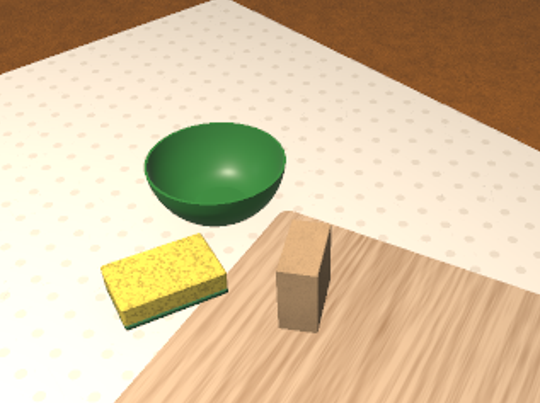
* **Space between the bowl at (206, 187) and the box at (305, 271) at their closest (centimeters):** 7 centimeters
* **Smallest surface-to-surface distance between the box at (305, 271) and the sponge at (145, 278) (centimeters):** 6 centimeters
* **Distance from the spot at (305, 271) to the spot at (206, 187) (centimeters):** 26 centimeters
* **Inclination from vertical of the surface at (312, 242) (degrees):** 90 degrees
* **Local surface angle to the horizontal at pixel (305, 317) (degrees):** 90 degrees
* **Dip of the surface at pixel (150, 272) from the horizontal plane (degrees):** 0 degrees
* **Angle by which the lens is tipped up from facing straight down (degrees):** 51 degrees
